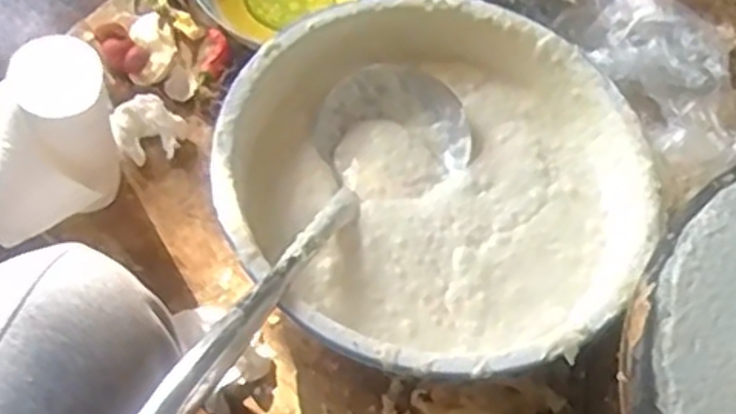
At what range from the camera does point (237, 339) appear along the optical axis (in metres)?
0.497

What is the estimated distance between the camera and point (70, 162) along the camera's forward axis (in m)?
0.613

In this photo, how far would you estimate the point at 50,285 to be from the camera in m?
0.511

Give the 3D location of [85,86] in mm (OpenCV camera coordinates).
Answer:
(-179, -75, 562)

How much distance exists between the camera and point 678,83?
0.764 metres

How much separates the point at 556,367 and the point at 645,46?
29.5cm

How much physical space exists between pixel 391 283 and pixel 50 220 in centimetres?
25.1

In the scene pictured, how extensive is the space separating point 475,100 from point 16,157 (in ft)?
1.080

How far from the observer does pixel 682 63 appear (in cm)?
76.5

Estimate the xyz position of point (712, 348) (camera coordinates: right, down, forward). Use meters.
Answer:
(0.192, 0.081, 0.510)

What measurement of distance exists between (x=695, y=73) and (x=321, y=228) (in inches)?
14.36

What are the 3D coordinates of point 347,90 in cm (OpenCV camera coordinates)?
(-1.7, -8.4, 66.4)

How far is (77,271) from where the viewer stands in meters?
0.522

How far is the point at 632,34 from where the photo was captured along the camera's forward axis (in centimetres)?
78.5

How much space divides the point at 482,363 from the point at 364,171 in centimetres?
17.6

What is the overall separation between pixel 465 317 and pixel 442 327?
0.017 m

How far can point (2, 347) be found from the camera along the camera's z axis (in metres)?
0.488

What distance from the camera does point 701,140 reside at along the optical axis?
747mm
